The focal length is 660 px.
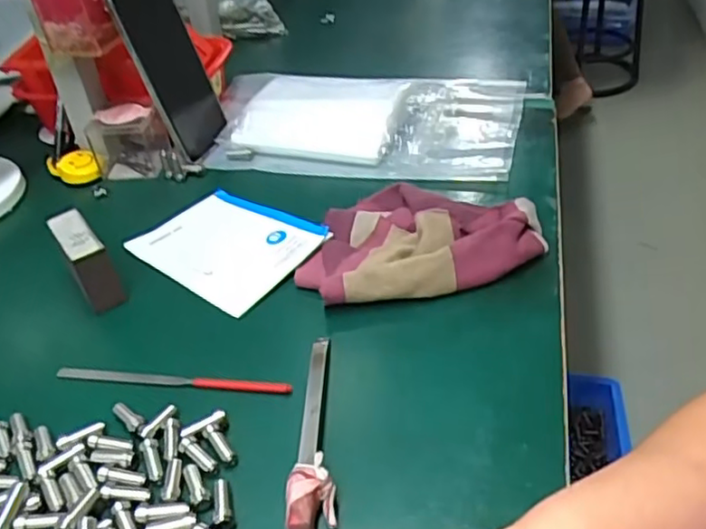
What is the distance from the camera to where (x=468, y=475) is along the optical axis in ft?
1.145

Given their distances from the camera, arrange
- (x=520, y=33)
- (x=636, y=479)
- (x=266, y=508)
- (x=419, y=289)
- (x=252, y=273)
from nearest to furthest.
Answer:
1. (x=636, y=479)
2. (x=266, y=508)
3. (x=419, y=289)
4. (x=252, y=273)
5. (x=520, y=33)

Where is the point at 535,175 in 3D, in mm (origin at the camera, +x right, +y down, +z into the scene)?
(157, -77, 568)

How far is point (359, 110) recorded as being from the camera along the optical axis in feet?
2.077

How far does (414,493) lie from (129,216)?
1.336 ft

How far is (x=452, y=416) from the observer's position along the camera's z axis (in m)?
0.381

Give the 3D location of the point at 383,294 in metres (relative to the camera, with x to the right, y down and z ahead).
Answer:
(0.021, 0.021, 0.453)

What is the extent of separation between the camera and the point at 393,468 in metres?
0.352

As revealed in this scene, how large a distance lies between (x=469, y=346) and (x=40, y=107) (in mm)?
546

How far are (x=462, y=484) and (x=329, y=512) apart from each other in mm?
71

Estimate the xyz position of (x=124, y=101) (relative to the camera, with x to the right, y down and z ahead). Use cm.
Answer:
(-22.9, -16.3, 66.5)

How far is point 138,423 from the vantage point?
39.0 cm

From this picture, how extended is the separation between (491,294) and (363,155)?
0.213m

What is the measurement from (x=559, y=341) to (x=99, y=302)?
1.063 ft

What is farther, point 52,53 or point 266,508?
point 52,53

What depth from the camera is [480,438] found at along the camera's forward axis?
36.7 centimetres

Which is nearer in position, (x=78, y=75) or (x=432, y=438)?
(x=432, y=438)

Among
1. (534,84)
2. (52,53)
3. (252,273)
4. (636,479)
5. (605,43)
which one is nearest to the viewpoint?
(636,479)

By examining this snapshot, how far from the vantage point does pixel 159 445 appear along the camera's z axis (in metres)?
0.377

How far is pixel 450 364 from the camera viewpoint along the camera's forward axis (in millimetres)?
413

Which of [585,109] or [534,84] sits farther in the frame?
[585,109]

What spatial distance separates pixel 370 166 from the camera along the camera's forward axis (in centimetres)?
60.6

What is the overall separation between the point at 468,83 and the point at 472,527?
49.5cm
